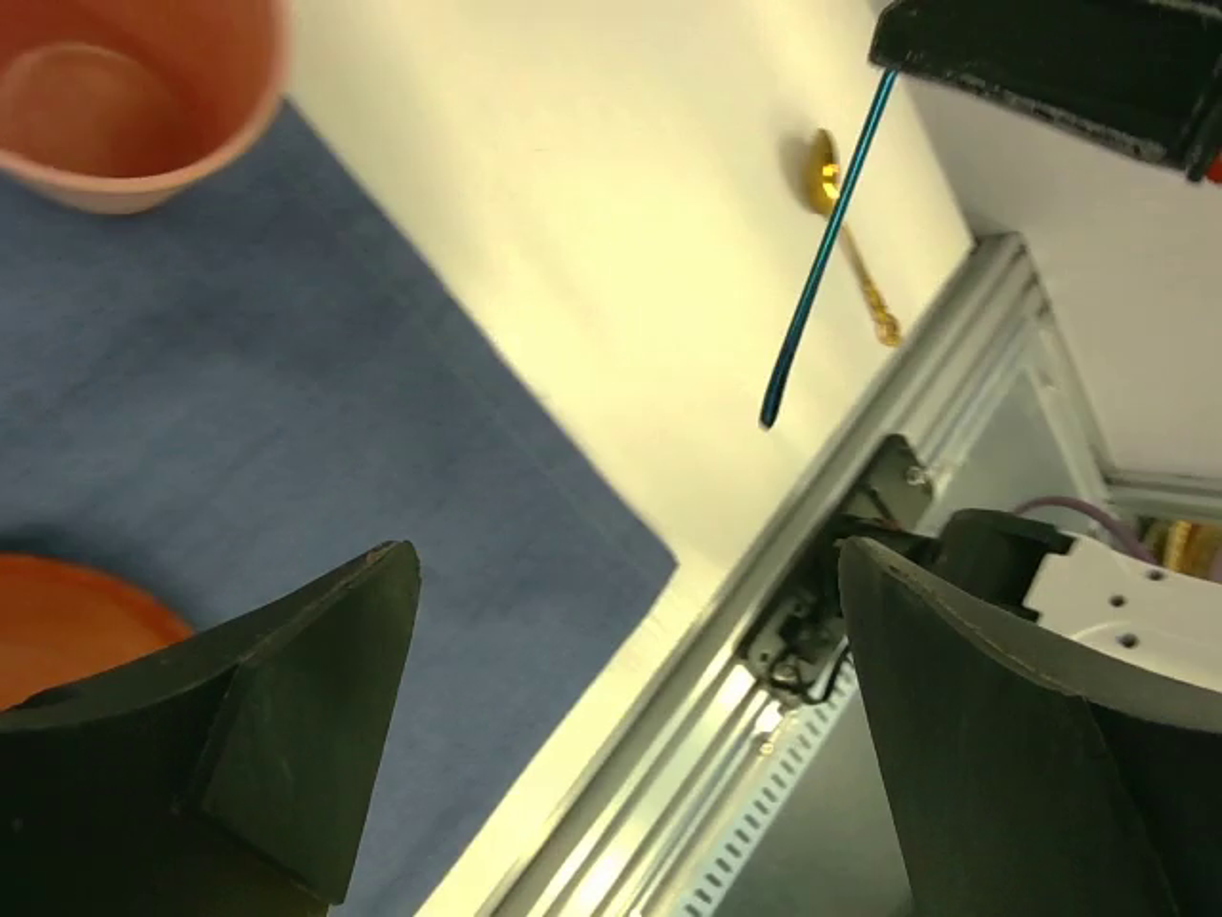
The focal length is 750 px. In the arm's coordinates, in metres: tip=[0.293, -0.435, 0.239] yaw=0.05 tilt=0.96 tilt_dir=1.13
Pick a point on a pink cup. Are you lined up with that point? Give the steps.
Pink cup: at (105, 96)
Going straight down, the gripper lands at: (356, 478)
Gap right in the image ≈ -0.087 m
Gap up in the image ≈ 0.144 m
Image right, in the arm's axes = (cos(yaw), sin(yaw)) = (cos(0.05), sin(0.05)) = (0.999, 0.050)
Image up, in the arm's axes = (-sin(yaw), cos(yaw)) = (-0.050, 0.999)
Move = gap right * image right + gap up * image up = -0.087 * (0.999, 0.050) + 0.144 * (-0.050, 0.999) = (-0.094, 0.140) m
New position = tip + move = (0.293, -0.435) + (-0.094, 0.140) = (0.199, -0.295) m
Distance to move = sqrt((-0.094)^2 + 0.140^2) = 0.169 m
Lined up (within 0.02 m)? 0.169 >= 0.02, so no
